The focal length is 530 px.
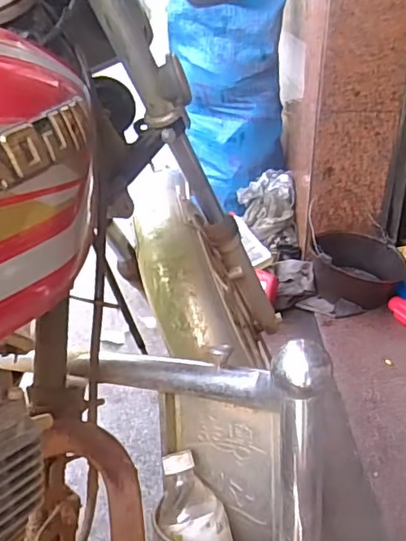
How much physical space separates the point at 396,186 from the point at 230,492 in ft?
3.999

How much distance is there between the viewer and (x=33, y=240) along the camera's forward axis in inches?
14.47

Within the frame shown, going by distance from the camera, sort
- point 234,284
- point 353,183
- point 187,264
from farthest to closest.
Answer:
point 353,183 → point 234,284 → point 187,264

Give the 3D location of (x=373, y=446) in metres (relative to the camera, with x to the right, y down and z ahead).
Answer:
(0.347, 0.360, 1.037)

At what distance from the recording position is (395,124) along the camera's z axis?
55.95 inches

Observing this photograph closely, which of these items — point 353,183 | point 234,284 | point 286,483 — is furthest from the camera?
point 353,183

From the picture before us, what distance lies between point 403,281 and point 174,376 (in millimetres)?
1137

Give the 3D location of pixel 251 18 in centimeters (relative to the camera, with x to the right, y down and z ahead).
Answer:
(14.4, -71.5, 155.7)

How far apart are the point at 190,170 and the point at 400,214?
3.447 feet

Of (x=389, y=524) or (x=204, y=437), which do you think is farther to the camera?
(x=389, y=524)

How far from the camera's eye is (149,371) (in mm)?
534

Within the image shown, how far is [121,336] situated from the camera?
149.1 centimetres

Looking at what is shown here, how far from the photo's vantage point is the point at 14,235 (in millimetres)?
352

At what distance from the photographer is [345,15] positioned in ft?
4.196

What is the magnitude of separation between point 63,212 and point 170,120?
0.281m

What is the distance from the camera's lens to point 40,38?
1.618 ft

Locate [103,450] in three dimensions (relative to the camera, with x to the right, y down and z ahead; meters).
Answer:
(-0.100, 0.184, 0.547)

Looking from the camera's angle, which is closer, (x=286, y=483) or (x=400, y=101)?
(x=286, y=483)

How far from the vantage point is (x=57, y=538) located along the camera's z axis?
56.3 cm

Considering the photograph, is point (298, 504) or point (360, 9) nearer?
point (298, 504)

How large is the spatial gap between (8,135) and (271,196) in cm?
145.9

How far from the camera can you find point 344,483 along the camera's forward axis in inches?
38.66

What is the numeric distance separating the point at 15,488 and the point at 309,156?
1277 mm
